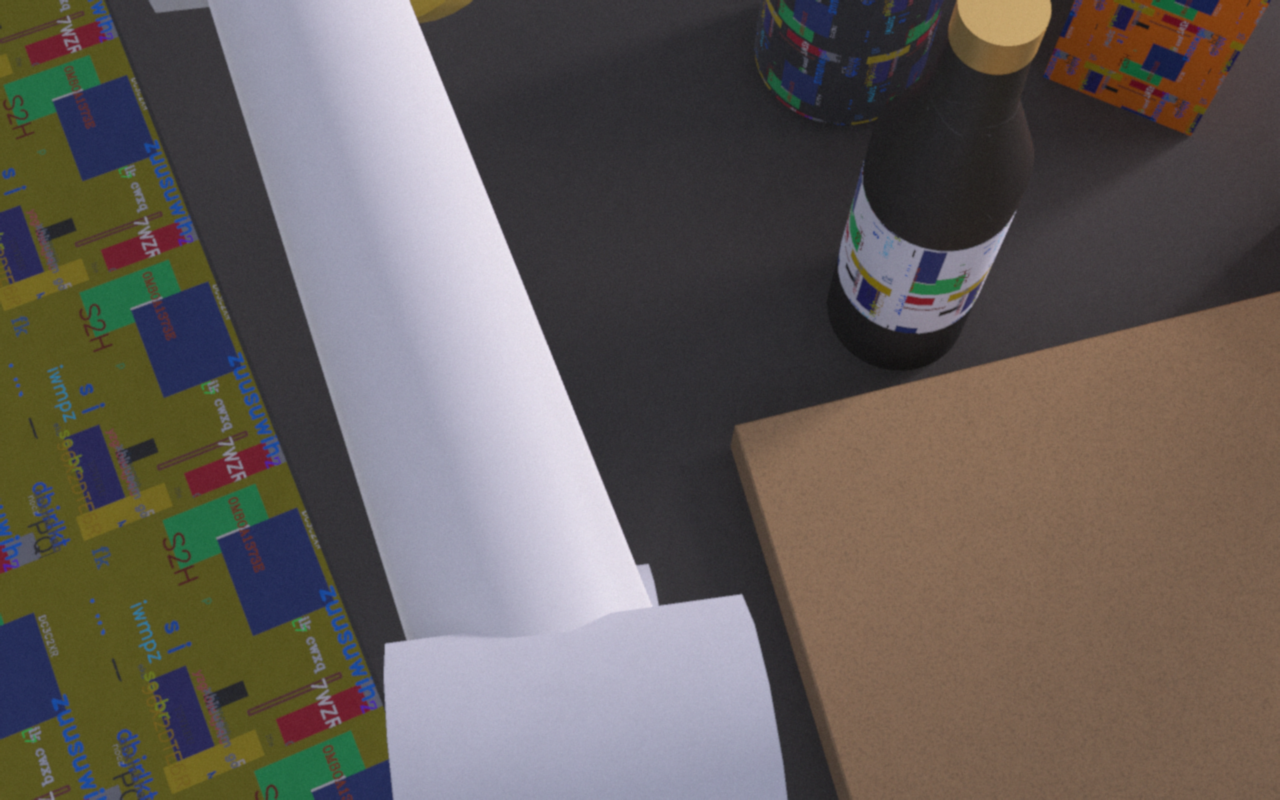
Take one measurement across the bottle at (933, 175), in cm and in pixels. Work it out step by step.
True span: about 5.8 cm
Edge pixels: (866, 156), (1020, 200)
Apparent span = sqrt((1020 - 866)^2 + (200 - 156)^2) = 160 px
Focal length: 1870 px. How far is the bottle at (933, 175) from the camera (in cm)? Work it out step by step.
Depth = focal length * true span / apparent span = 1870 * 5.8 / 160 = 67.8 cm
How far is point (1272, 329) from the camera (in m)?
0.78
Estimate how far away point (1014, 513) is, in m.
0.75
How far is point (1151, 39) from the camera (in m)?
0.80
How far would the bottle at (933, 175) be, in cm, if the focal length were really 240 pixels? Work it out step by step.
Depth = focal length * true span / apparent span = 240 * 5.8 / 160 = 8.7 cm
